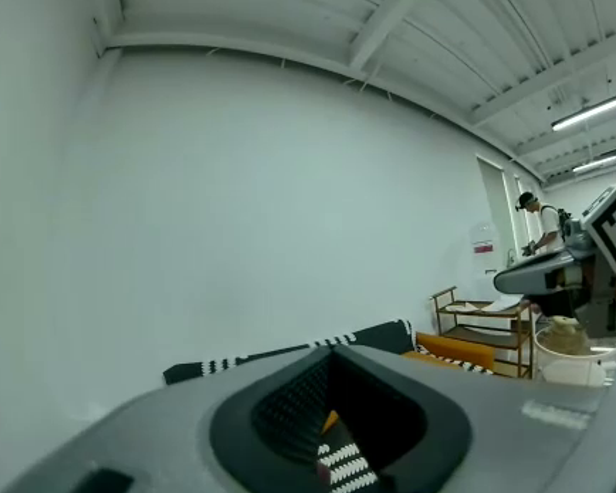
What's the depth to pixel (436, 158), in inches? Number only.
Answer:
76.7
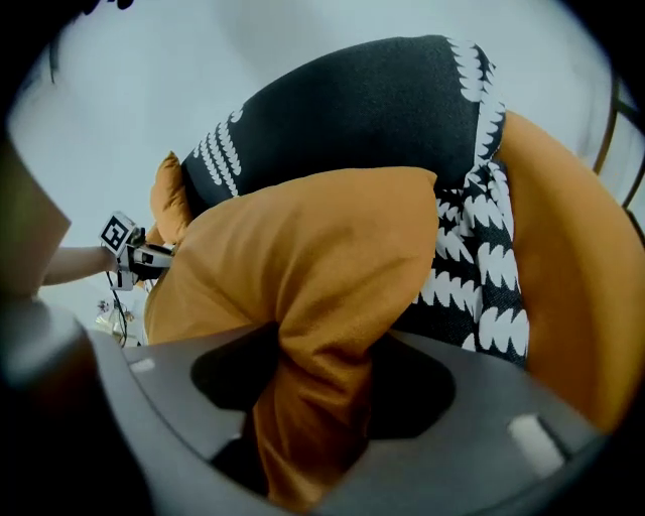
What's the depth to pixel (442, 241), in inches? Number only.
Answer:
6.3
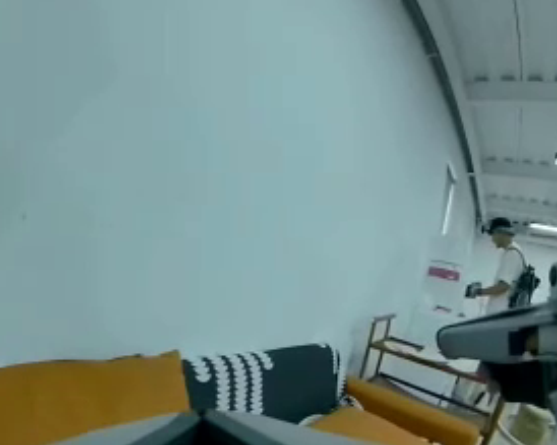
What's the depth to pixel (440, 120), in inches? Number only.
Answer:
103.8
